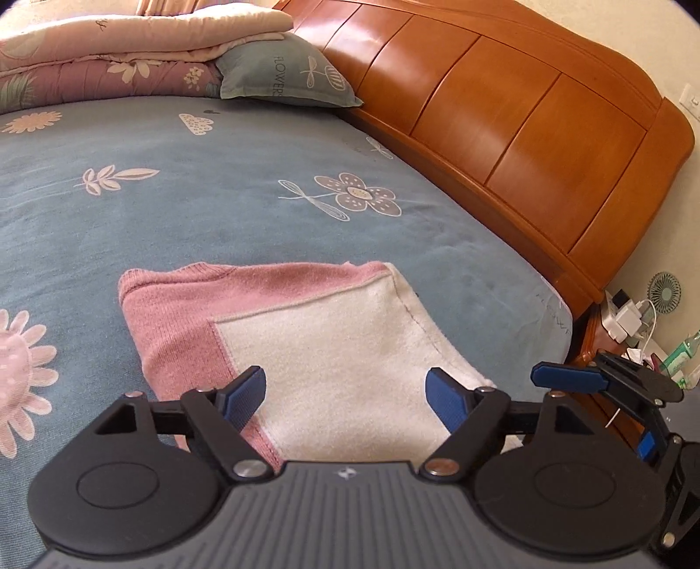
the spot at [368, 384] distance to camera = 21.8 cm.
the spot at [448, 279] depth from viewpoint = 44.8 cm.
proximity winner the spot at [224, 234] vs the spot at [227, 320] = The spot at [227, 320].
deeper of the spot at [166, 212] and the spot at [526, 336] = The spot at [526, 336].
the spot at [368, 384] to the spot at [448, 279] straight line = 27.7 cm.
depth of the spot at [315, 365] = 20.8 cm.
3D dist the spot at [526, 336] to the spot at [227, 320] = 41.2 cm.
